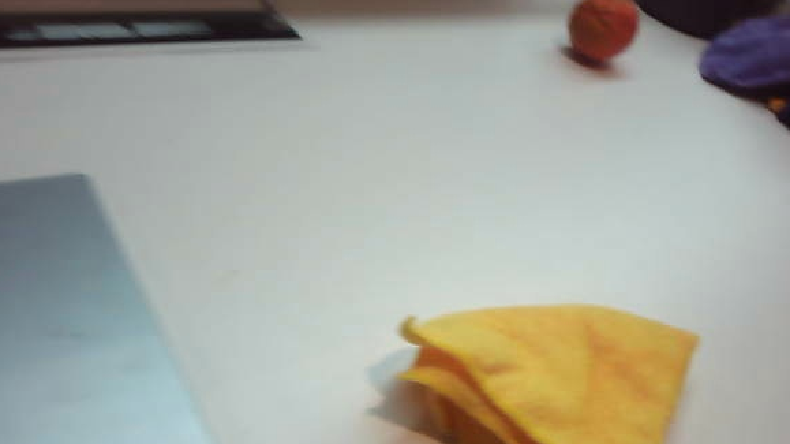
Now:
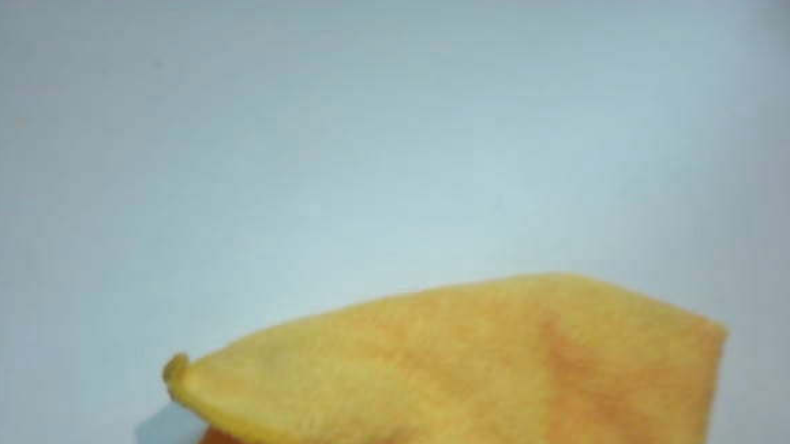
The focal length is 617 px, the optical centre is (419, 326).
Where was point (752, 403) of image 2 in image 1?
[725, 394]
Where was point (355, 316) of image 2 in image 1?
[482, 311]
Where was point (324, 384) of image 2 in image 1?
[472, 335]
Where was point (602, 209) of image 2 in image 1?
[626, 274]
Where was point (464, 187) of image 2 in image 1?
[535, 257]
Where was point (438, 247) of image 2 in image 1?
[520, 290]
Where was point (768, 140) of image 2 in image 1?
[752, 234]
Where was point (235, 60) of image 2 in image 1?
[395, 181]
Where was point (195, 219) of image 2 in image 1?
[383, 267]
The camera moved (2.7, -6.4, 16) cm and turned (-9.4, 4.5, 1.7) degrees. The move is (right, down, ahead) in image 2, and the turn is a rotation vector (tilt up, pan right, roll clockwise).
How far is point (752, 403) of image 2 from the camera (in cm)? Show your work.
In image 1: (725, 394)
Lens distortion: small
With the camera's turn undone = (725, 394) rotated by (9.4, -4.5, -1.7) degrees = (666, 284)
Disparity in y = 284 - 403 = -119 px
Pixels from centre = 284 - 326 = -42 px
Depth = (focal length × move down - pixels from centre × move ahead) / disparity = (617 × (-6.4) - (-42) × 16) / (-119) = (-3948.8 - (-672)) / (-119) = -3276.8 / (-119) = 27.5 cm
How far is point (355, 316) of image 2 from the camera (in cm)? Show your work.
In image 1: (482, 311)
Lens distortion: small
With the camera's turn undone = (482, 311) rotated by (9.4, -4.5, -1.7) degrees = (432, 207)
Disparity in y = 207 - 316 = -109 px
Pixels from centre = 207 - 326 = -119 px
Depth = (focal length × move down - pixels from centre × move ahead) / disparity = (617 × (-6.4) - (-119) × 16) / (-109) = (-3948.8 - (-1904)) / (-109) = -2044.8 / (-109) = 18.8 cm
